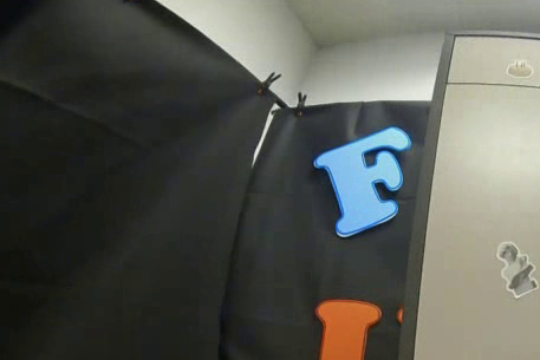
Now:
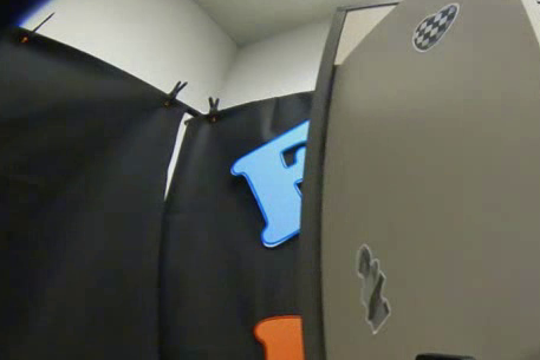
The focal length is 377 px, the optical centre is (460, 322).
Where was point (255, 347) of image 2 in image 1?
[315, 325]
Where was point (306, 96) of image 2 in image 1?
[393, 105]
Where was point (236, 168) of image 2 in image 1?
[320, 160]
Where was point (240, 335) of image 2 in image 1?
[301, 312]
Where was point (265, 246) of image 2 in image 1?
[338, 235]
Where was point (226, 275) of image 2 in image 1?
[298, 256]
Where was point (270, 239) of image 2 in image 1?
[343, 229]
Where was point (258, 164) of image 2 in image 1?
[340, 160]
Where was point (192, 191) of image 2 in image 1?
[273, 175]
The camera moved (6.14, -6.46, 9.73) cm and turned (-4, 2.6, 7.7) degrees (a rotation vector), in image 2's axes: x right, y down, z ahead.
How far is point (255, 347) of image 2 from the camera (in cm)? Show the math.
Match in image 1: (315, 325)
Lens distortion: too large to triangulate
Depth by eye ≈ 72.1 cm
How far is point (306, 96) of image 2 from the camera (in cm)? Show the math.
Match in image 1: (393, 105)
Lens distortion: too large to triangulate
Depth by eye ≈ 74.7 cm
